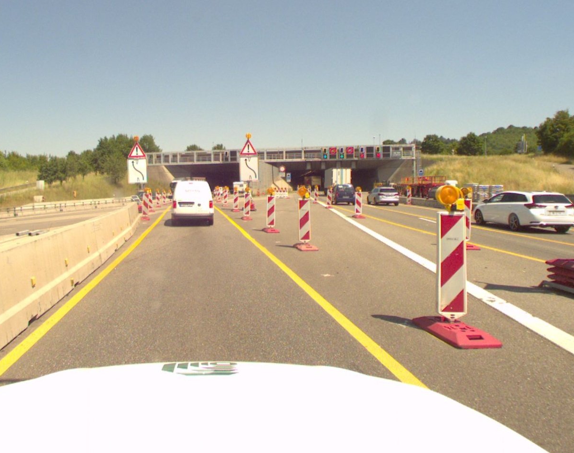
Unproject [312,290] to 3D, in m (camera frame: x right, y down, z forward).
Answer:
(0.31, 0.94, 7.24)

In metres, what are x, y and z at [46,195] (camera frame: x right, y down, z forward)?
(-36.62, -4.48, 64.68)

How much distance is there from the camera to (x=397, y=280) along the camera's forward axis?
26.8 feet

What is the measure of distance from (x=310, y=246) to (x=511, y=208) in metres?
10.5

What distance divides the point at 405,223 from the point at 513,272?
11.8 meters

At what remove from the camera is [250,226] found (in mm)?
18700

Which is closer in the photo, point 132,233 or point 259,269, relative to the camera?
point 259,269

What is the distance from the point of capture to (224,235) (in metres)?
15.2

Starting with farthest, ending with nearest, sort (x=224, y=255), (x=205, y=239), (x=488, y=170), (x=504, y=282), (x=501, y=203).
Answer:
(x=488, y=170) > (x=501, y=203) > (x=205, y=239) > (x=224, y=255) > (x=504, y=282)

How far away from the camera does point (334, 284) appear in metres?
7.69

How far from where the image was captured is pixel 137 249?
1153cm

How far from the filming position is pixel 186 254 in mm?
10630

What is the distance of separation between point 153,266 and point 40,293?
11.8ft

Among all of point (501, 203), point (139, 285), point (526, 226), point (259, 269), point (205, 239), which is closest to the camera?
point (139, 285)

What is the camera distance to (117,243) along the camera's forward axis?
11.1 meters

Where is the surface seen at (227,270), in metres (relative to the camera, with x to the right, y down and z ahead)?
(-1.15, 0.81, 8.64)

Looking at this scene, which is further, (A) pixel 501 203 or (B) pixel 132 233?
(A) pixel 501 203

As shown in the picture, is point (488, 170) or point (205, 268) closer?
point (205, 268)

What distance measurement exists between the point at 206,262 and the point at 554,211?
13.0m

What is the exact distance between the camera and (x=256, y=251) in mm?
11507

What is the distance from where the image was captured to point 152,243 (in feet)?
41.6

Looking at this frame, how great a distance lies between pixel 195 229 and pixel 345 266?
29.4 ft

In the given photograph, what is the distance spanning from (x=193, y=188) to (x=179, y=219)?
1364mm
